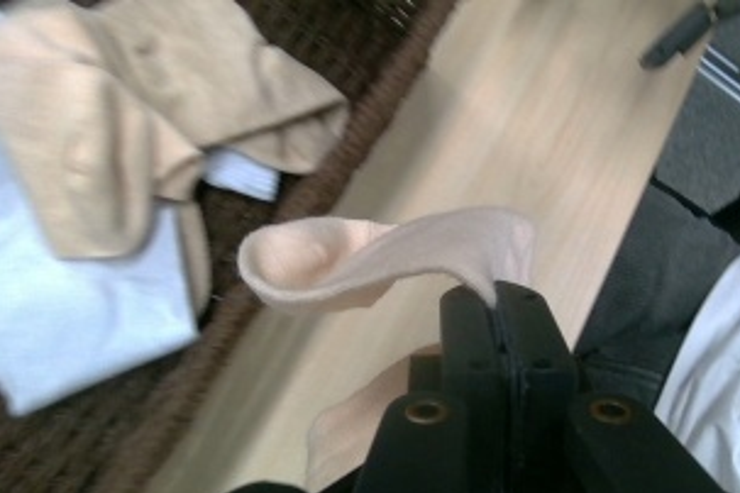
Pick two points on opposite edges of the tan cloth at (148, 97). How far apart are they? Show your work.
Actual span ≈ 12.1 cm
Opposite edges: (14, 158), (265, 44)
Span in the image = √((265 - 14)² + (158 - 44)²) = 276 px
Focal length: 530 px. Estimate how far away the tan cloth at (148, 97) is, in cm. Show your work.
Depth = focal length × actual span / span in the image = 530 × 12.1 / 276 = 23.2 cm
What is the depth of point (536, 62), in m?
0.351
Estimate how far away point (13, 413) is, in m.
0.235
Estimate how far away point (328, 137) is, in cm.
28.2
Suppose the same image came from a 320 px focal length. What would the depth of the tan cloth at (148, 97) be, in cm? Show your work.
Depth = focal length × actual span / span in the image = 320 × 12.1 / 276 = 14.0 cm
